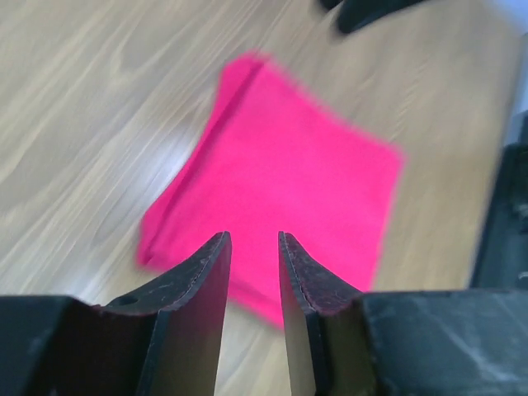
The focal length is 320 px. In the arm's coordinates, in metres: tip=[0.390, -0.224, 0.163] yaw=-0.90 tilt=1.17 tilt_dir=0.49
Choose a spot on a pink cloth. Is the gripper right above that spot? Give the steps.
Pink cloth: pixel (275, 165)
Spot straight below the gripper: (196, 259)
Gap right in the picture ~ 0.077 m
Gap up in the picture ~ 0.097 m
Picture right, in the arm's axes = (cos(yaw), sin(yaw)) = (cos(-0.90), sin(-0.90)) = (0.622, -0.783)
Picture up, in the arm's axes = (-sin(yaw), cos(yaw)) = (0.783, 0.622)
Move = gap right * picture right + gap up * picture up = 0.077 * (0.622, -0.783) + 0.097 * (0.783, 0.622) = (0.124, 0.000) m
New position = tip + move = (0.390, -0.224) + (0.124, 0.000) = (0.514, -0.224) m
Distance to move = sqrt(0.124**2 + 0.000**2) = 0.124 m
Lined up (within 0.02 m)? 0.124 >= 0.02, so no
